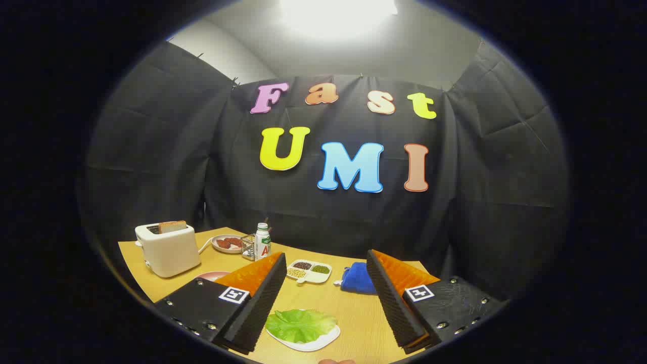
### Is the gap between the camera and the spot at (399,196) smaller than 0.42 m? Answer in JSON.
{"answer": false}

### Which is nearer in depth, the plate near (217,247) or the blue cloth near (358,279)? Answer in JSON.
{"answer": "blue cloth"}

### Compared with the white divided dish near (309,271), is the spot at (419,272) closer to the camera? Answer in JSON.
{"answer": true}

### Need to know how much deeper the spot at (396,249) is than the spot at (260,286). [meters] Answer in JSON.
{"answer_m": 0.664}

### The spot at (260,103) closer than the spot at (438,122)? Answer in JSON.
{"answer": false}

### Tell me the distance between the plate near (217,247) and the blue cloth near (358,279). [meters] Answer in JSON.
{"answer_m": 0.598}

